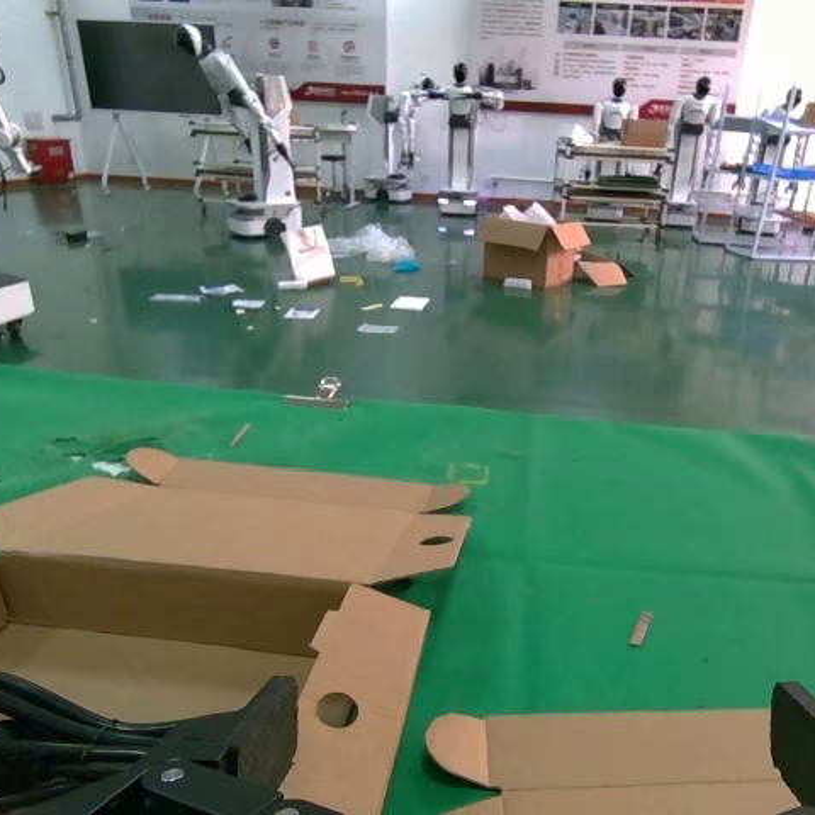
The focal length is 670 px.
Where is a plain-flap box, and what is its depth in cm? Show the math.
Pixel: (168, 471)
Edge pixels: (129, 464), (459, 503)
Span in pixels = sqrt((459 - 129)^2 + (503 - 464)^2) = 332 px
Actual span ≈ 29.7 cm
Distance from the camera = focal length * actual span / span in pixels = 670 * 29.7 / 332 = 59.9 cm
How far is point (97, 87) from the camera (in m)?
5.461
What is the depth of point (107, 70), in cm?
539.4
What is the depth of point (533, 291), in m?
4.029
